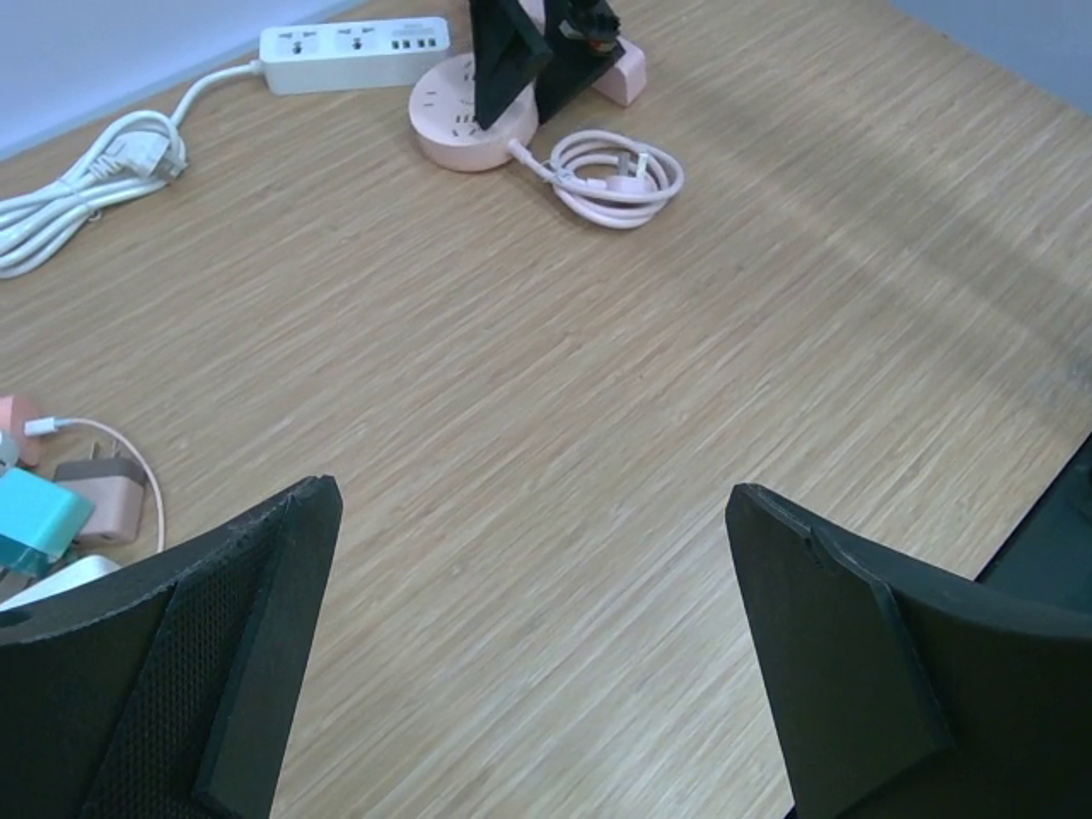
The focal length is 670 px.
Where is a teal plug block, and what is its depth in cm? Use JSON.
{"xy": [43, 516], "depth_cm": 33.4}
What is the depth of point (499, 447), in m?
0.419
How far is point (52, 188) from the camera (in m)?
0.472
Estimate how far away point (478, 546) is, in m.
0.389
